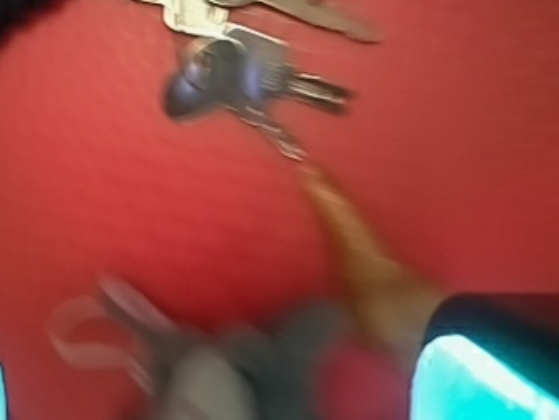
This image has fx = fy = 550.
true distance pixel x=357, y=106 to pixel x=548, y=129	2.7 inches
pixel x=524, y=255 / pixel x=374, y=320 distance	2.6 inches
point-to-point distance pixel x=384, y=30–pixel x=481, y=133	1.9 inches
viewer distance to pixel x=481, y=133	7.8 inches
pixel x=548, y=129 camera distance	7.9 inches
estimated depth of pixel x=374, y=320	7.0 inches
